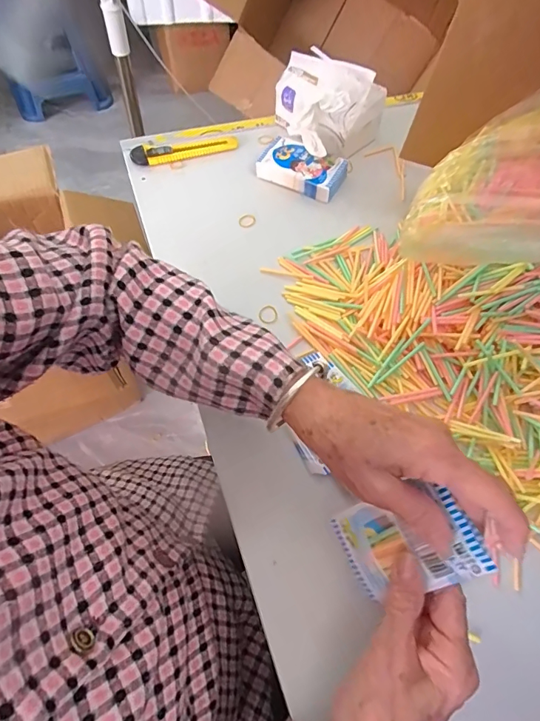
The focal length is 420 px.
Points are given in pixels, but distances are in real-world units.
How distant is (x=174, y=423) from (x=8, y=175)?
0.631 meters

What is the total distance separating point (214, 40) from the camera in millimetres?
1623

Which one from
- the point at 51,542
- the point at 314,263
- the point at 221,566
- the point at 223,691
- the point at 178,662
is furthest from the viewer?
the point at 314,263

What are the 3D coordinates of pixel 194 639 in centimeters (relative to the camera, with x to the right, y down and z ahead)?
(-6.0, 22.3, 33.5)

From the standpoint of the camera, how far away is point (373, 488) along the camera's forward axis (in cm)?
23.8

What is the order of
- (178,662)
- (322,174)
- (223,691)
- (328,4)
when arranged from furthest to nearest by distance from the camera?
(328,4) → (322,174) → (223,691) → (178,662)

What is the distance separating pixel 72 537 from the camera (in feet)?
0.811

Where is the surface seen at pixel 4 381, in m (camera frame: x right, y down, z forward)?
(-0.171, 0.014, 0.270)

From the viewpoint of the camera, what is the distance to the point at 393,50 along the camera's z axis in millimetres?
1083

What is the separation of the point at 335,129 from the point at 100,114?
1448 mm

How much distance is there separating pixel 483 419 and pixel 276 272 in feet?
0.869

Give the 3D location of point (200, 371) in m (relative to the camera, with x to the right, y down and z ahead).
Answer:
(-0.047, 0.007, 0.280)

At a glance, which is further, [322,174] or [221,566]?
[322,174]

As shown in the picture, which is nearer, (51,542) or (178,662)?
(51,542)

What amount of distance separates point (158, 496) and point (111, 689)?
225 millimetres

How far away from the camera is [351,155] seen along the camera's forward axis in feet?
1.942

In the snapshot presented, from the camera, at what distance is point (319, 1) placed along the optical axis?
1.011 metres

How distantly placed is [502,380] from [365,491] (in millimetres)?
227

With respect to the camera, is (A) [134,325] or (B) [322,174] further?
(B) [322,174]

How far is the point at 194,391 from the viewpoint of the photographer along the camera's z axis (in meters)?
0.294

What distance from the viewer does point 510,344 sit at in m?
0.393

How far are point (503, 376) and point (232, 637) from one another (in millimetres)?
346

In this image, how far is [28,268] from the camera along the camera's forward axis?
0.804 feet
